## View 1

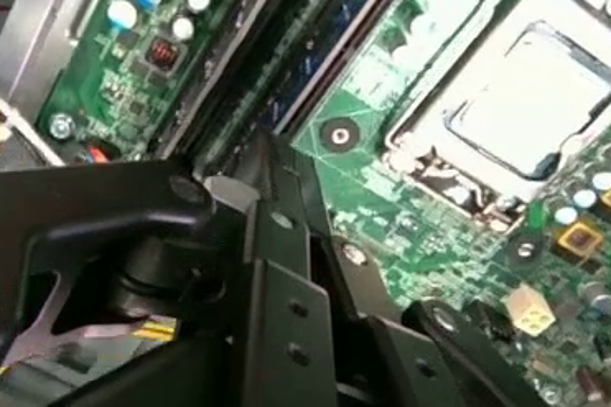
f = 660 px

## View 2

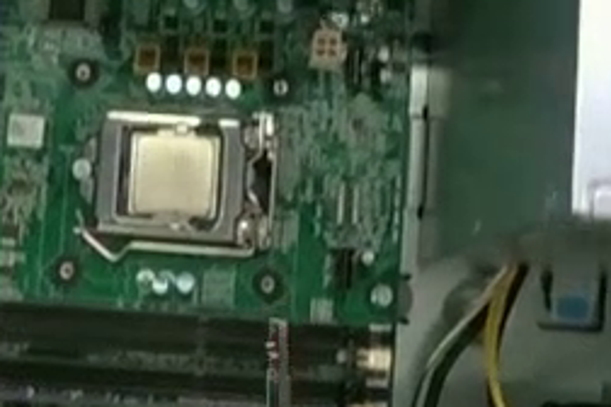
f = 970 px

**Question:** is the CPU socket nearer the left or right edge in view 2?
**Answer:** left

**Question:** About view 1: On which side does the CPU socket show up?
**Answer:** right

